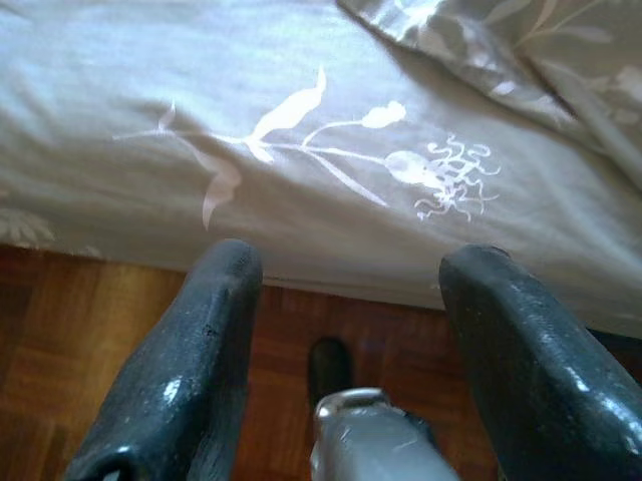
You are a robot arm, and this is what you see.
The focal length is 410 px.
(1) which is deeper the spot at pixel (477, 304) or the spot at pixel (135, 79)
[a] the spot at pixel (477, 304) [b] the spot at pixel (135, 79)
Solution: b
(2) What distance is the spot at pixel (551, 20) from the camera at?
[a] 9.7 in [b] 17.0 in [c] 29.8 in [d] 5.5 in
Solution: a
(3) How far from the spot at pixel (597, 120) is the spot at pixel (477, 304)?
[a] 14.0 in [b] 9.3 in
Solution: b
(4) How far away from the viewer does the spot at pixel (597, 120) sit?
[a] 6.3 in [b] 9.9 in [c] 4.0 in
Solution: b
(5) The spot at pixel (470, 20) — depth?
[a] 21.6 in [b] 14.6 in [c] 9.9 in [d] 31.8 in
Solution: c
(6) From the camera, how far is the spot at pixel (528, 304)?
[a] 5.7 in [b] 2.7 in [c] 12.0 in [d] 1.3 in
Solution: b
(7) Can you estimate how far the spot at pixel (124, 235) is from the spot at pixel (528, 304)?
[a] 13.3 in [b] 6.7 in
Solution: a
